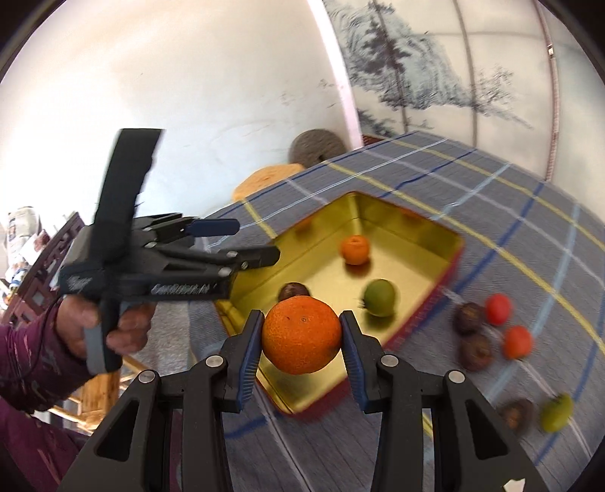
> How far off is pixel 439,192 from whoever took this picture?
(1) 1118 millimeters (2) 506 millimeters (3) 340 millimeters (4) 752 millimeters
(3) 340 millimeters
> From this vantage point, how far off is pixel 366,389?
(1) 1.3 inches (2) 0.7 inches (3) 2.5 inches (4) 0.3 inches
(3) 2.5 inches
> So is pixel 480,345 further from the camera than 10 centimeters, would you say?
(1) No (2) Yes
(2) Yes
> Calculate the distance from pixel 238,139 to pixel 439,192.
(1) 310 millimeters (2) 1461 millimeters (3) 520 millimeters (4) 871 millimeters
(2) 1461 millimeters
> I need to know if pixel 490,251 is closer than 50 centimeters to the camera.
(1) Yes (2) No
(1) Yes
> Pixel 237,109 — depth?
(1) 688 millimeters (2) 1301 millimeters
(2) 1301 millimeters
